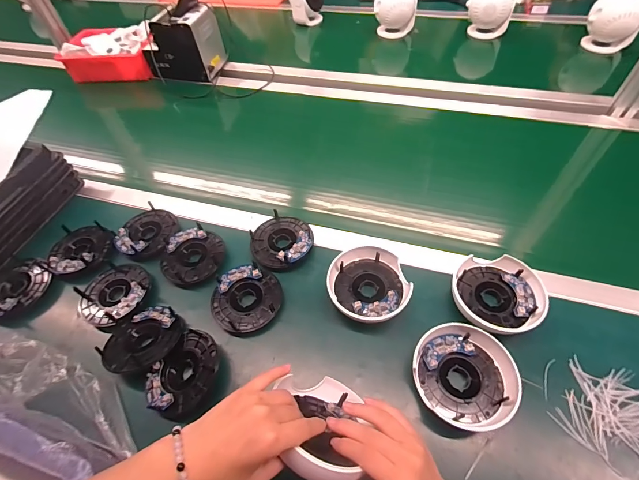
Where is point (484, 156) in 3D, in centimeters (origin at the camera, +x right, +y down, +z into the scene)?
(50.7, -25.6, 101.4)

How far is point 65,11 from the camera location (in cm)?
173.4

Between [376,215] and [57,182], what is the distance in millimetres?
605

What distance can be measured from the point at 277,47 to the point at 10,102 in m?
1.33

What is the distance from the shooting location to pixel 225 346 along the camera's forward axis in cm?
46.2

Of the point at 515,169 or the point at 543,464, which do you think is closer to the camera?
the point at 543,464

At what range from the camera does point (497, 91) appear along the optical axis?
86.5 cm

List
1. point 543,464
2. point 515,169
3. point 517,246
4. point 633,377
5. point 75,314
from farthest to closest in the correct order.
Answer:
point 517,246, point 515,169, point 75,314, point 633,377, point 543,464

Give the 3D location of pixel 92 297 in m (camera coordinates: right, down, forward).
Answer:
(-0.345, 0.087, 0.502)

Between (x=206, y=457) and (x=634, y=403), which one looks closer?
(x=206, y=457)

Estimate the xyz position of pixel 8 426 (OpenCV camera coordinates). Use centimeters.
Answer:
(-29.2, 17.6, 31.1)

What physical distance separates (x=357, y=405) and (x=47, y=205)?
2.154 feet

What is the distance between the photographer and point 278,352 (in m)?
0.46

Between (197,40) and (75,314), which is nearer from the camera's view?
(75,314)

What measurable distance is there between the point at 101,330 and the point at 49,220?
11.22 inches

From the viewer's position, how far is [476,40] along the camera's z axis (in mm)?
992

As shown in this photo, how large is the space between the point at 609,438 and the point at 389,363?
25.1 cm

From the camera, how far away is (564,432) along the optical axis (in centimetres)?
38.1

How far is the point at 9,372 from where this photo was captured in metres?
0.40

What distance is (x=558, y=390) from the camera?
0.41 metres

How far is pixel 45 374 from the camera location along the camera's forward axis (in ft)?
1.35

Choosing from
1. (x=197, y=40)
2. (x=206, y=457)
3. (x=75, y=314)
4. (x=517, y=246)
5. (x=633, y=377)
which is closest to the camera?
(x=206, y=457)

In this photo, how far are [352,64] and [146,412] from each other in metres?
1.18
